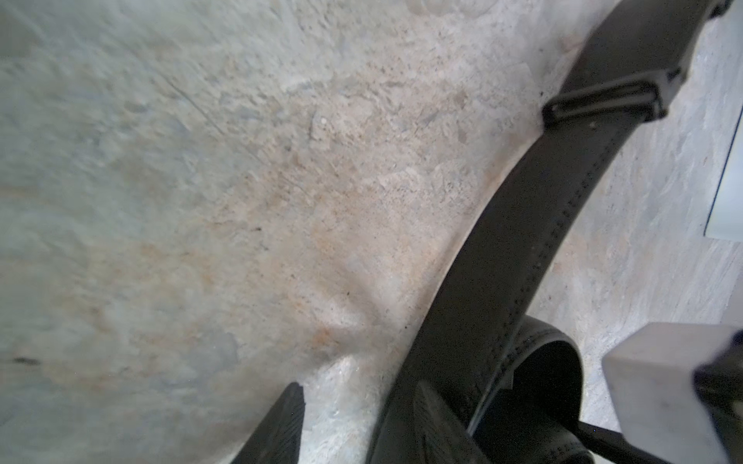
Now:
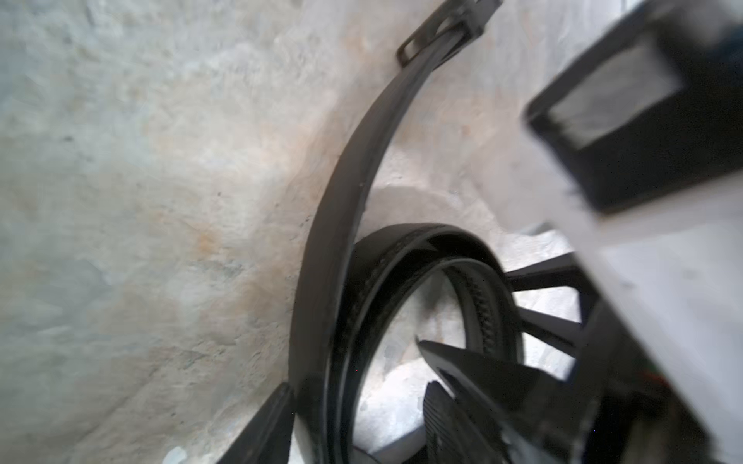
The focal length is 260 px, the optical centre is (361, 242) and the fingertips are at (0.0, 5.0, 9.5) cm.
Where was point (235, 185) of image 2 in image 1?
[362, 287]
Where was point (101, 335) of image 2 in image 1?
[216, 402]
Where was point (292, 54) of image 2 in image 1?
[444, 181]
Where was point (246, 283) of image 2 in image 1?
[339, 375]
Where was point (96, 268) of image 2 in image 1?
[235, 342]
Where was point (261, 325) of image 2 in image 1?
[337, 416]
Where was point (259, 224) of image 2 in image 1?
[368, 325]
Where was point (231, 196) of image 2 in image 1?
[356, 296]
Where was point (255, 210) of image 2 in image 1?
[370, 311]
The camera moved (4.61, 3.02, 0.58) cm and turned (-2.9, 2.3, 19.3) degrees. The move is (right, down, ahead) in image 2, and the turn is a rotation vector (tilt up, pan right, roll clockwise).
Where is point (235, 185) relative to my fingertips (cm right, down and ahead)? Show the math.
In image 1: (362, 287)
Lens distortion: small
Without the rotation = (362, 287) rotated by (2.9, -2.3, -19.3) degrees = (364, 273)
Parallax in x = 364 - 235 = 129 px
Pixels from centre = 364 - 361 = 3 px
Depth = (focal length × move right - pixels from centre × move ahead) / parallax = (260 × 4.61 - 3 × 0.58) / 129 = (1198.6 - 1.74) / 129 = 1196.86 / 129 = 9.3 cm
Right of the camera = (x - centre x) × depth / focal length = (235 - 361) × 9.3 / 260 = -4.5 cm
Down from the camera = (y - centre y) × depth / focal length = (185 - 242) × 9.3 / 260 = -2.0 cm
Offset = (right, down, depth) - fingertips = (-4.5, -2.0, 9.3) - (0.0, 5.0, 9.5) = (-4.5, -7.0, -0.2) cm
If I closed now, would that point be between the fingertips? no
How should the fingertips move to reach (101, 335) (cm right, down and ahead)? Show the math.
In image 1: (216, 402)
Lens distortion: small
Without the rotation = (216, 402) rotated by (2.9, -2.3, -19.3) degrees = (266, 427)
Parallax in x = 266 - 101 = 165 px
Pixels from centre = 266 - 361 = -95 px
Depth = (focal length × move right - pixels from centre × move ahead) / parallax = (260 × 4.61 - (-95) × 0.58) / 165 = (1198.6 - (-55.1)) / 165 = 1253.7 / 165 = 7.6 cm
Right of the camera = (x - centre x) × depth / focal length = (101 - 361) × 7.6 / 260 = -7.6 cm
Down from the camera = (y - centre y) × depth / focal length = (335 - 242) × 7.6 / 260 = 2.7 cm
Offset = (right, down, depth) - fingertips = (-7.6, 2.7, 7.6) - (0.0, 5.0, 9.5) = (-7.6, -2.3, -1.9) cm
If I closed now, would that point be between the fingertips? no
